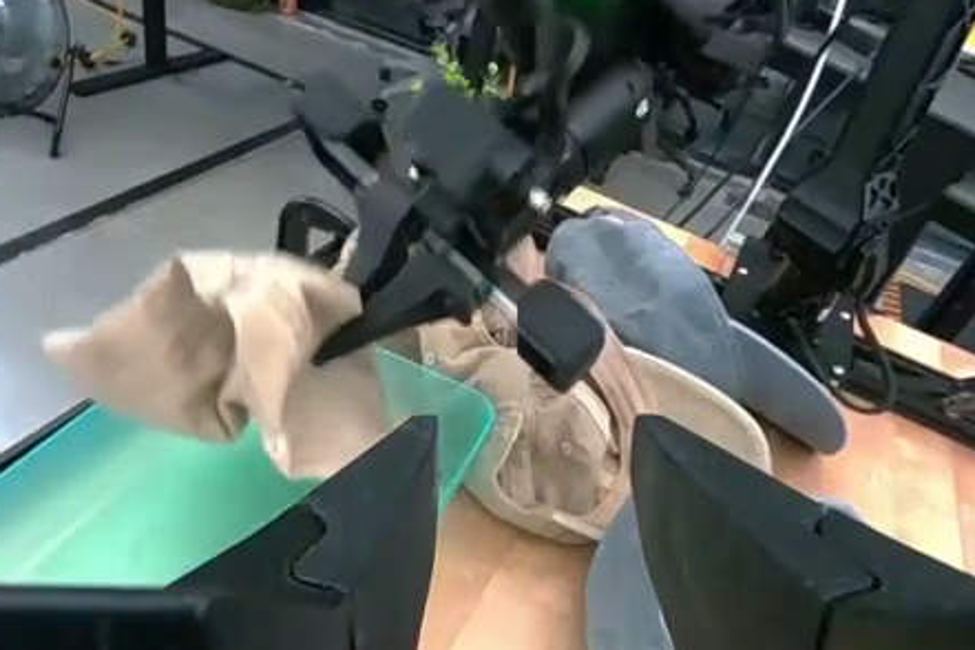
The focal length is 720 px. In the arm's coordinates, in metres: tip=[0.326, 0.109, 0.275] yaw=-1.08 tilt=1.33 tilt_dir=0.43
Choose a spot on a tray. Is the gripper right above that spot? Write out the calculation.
Tray: pixel (160, 496)
Where the gripper would land: below the image
Offset right in the image ≈ -0.119 m
Offset up in the image ≈ 0.208 m
Image right, in the arm's axes = (cos(yaw), sin(yaw)) = (cos(-1.08), sin(-1.08)) = (0.471, -0.882)
Image up, in the arm's axes = (-sin(yaw), cos(yaw)) = (0.882, 0.471)
Move = offset right × image right + offset up × image up = -0.119 × (0.471, -0.882) + 0.208 × (0.882, 0.471) = (0.127, 0.203) m
Goal = tip + move = (0.326, 0.109) + (0.127, 0.203) = (0.453, 0.312) m
Distance to move = √(0.127² + 0.203²) = 0.239 m
Lined up (within 0.02 m)? 0.239 ≥ 0.02, so no
